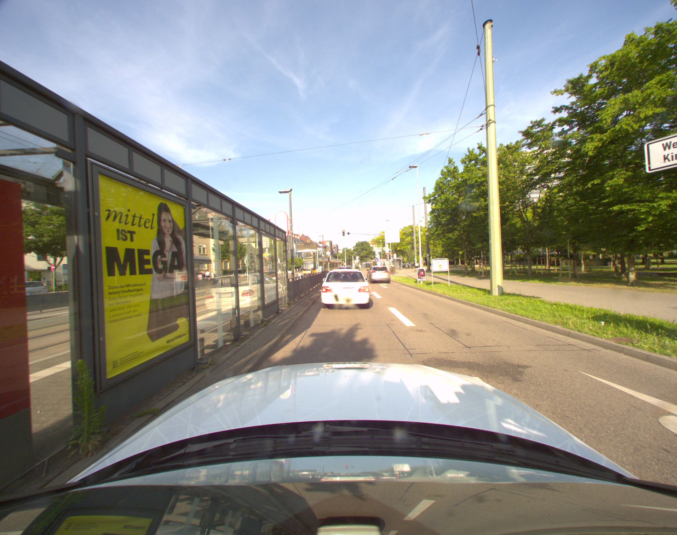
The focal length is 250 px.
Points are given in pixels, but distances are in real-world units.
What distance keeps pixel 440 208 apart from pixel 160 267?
2468 cm

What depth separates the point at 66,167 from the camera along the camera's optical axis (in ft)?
6.35

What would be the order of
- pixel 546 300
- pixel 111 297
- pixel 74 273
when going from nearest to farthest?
pixel 74 273 < pixel 111 297 < pixel 546 300

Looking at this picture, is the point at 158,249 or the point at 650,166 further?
the point at 650,166

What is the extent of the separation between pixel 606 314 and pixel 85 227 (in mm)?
9176

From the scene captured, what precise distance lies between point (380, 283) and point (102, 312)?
877 inches

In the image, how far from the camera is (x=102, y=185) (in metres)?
2.17

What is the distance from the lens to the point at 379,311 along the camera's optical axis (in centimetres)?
854

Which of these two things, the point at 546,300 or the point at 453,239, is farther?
the point at 453,239

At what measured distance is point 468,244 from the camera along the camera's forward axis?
26675 mm

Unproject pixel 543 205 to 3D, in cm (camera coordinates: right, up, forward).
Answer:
(1442, 432, 1826)

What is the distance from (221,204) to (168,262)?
1.69 meters

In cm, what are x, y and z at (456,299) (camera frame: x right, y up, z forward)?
(480, -138, 1070)

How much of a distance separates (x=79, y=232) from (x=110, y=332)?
0.84m

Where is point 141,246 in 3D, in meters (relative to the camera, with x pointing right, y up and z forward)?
(-2.03, 0.19, 2.55)

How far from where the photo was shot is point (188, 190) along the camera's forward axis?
337 cm

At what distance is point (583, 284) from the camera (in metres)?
12.2

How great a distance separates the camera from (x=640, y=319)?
545cm

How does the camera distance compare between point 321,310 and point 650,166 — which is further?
point 321,310

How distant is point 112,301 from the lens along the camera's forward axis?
7.24 ft

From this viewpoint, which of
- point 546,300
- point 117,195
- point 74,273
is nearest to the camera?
point 74,273

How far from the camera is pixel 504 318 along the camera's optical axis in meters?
7.18

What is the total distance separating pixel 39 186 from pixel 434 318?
26.5ft
